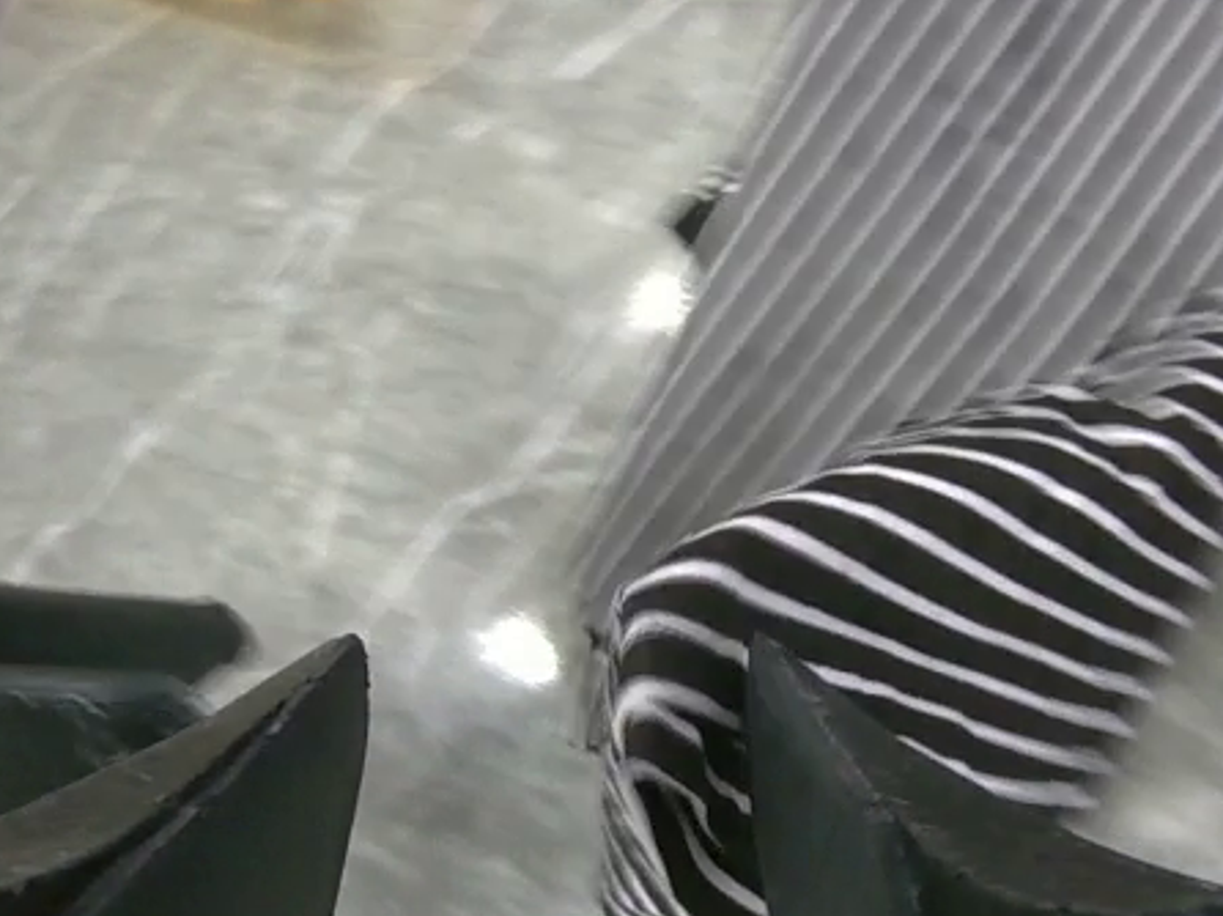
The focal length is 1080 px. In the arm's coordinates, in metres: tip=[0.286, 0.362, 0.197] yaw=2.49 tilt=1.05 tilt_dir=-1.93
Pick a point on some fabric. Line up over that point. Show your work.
Fabric: at (1111, 168)
Going straight down, the gripper lands at: (860, 660)
Gap right in the image ≈ 0.072 m
Gap up in the image ≈ 0.133 m
Image right, in the arm's axes = (cos(yaw), sin(yaw)) = (cos(2.49), sin(2.49)) = (-0.795, 0.606)
Image up, in the arm's axes = (-sin(yaw), cos(yaw)) = (-0.606, -0.795)
Move = gap right × image right + gap up × image up = 0.072 × (-0.795, 0.606) + 0.133 × (-0.606, -0.795) = (-0.138, -0.062) m
Target = tip + move = (0.286, 0.362) + (-0.138, -0.062) = (0.148, 0.300) m
Length of the move = √((-0.138)² + (-0.062)²) = 0.151 m
Already lined up (within 0.02 m)? 0.151 ≥ 0.02, so no
